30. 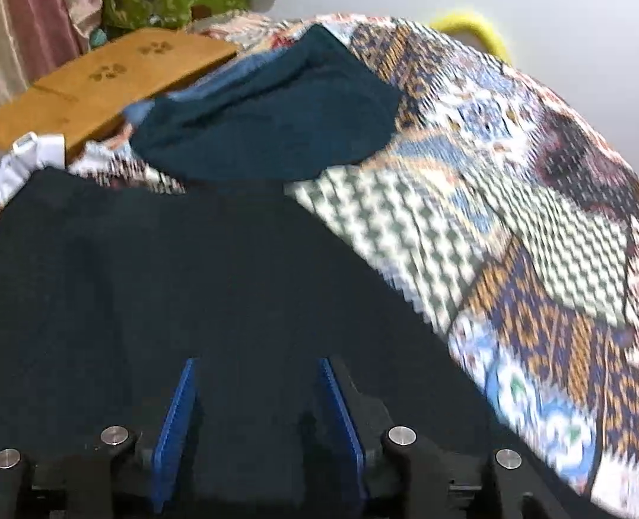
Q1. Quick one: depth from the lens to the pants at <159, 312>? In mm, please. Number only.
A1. 175

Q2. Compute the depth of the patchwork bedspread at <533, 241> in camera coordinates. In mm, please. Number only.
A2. 352

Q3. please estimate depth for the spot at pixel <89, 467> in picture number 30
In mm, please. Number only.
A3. 54

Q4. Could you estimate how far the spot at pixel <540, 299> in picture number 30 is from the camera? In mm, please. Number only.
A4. 326

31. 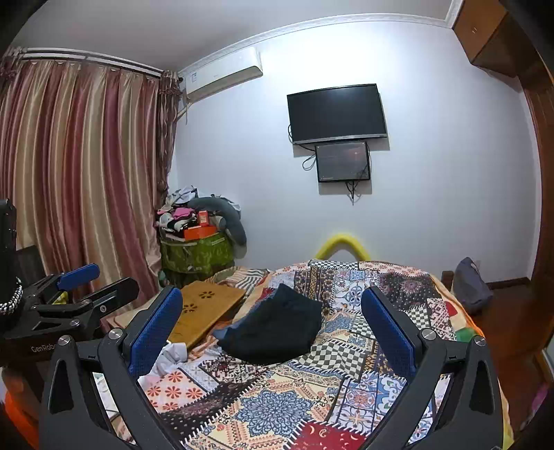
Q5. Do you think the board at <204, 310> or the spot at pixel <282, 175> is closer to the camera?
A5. board at <204, 310>

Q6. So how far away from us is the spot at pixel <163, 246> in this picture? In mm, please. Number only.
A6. 1811

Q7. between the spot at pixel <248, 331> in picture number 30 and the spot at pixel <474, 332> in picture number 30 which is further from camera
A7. spot at pixel <474, 332> in picture number 30

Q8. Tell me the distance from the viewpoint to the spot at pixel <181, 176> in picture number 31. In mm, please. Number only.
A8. 2142

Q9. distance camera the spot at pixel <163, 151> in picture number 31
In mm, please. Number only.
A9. 1904

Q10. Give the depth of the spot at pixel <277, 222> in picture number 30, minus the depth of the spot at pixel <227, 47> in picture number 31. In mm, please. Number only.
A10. -1332

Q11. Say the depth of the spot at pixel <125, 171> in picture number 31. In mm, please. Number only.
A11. 1510

